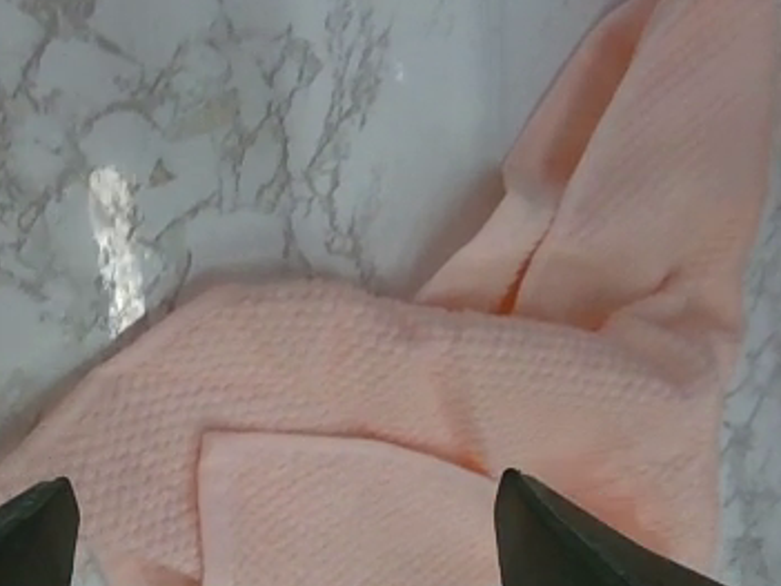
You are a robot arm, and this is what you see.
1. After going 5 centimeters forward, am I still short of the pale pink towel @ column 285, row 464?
Yes.
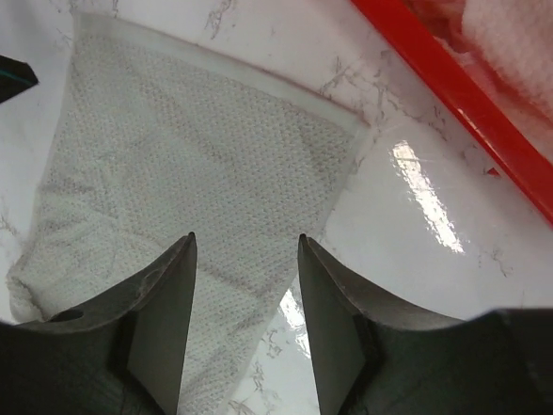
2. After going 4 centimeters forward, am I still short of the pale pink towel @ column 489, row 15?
Yes.
